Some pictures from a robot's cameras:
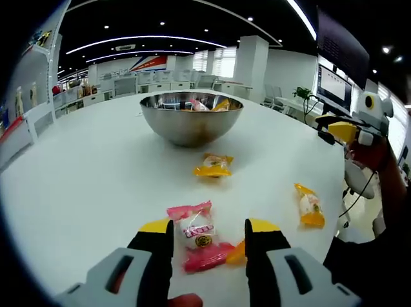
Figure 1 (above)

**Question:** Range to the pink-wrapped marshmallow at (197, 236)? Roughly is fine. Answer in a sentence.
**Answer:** It's roughly 106 mm from the lens.

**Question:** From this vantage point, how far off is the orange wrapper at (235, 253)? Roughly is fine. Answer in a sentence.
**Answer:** I'd estimate 94 mm.

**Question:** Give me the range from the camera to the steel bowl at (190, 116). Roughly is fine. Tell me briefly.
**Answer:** About 174 mm from the camera.

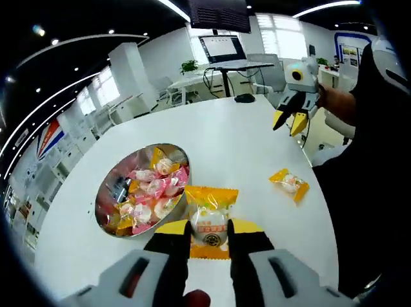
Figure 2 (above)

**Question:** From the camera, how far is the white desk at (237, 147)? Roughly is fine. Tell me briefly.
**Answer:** Roughly 347 mm.

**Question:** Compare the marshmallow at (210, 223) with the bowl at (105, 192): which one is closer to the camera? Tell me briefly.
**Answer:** Looks like the marshmallow.

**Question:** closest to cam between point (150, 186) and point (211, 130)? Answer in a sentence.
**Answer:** Point (150, 186) sits closer.

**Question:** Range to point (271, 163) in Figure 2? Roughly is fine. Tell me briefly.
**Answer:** Looks like 276 mm.

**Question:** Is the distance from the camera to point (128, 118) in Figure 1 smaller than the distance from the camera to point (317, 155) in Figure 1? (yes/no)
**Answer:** no

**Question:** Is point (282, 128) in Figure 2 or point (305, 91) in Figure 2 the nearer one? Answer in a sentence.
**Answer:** Point (305, 91) in Figure 2 is closer.

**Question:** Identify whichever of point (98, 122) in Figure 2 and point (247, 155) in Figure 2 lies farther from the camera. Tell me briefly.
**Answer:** point (98, 122) in Figure 2

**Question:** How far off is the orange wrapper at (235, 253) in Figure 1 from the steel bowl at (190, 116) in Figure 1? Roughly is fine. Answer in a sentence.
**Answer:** The distance is about 165 mm.

